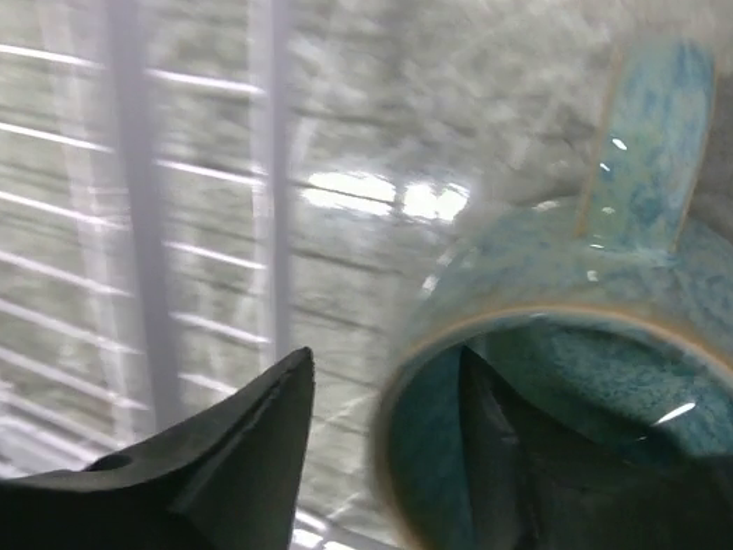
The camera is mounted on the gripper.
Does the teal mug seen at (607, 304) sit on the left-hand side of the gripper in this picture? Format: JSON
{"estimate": false}

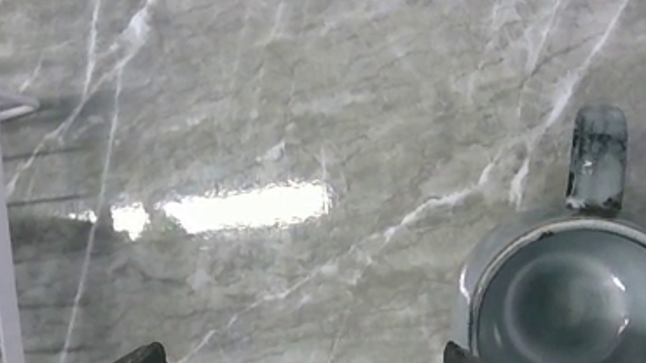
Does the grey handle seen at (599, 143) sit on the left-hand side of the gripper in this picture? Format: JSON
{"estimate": false}

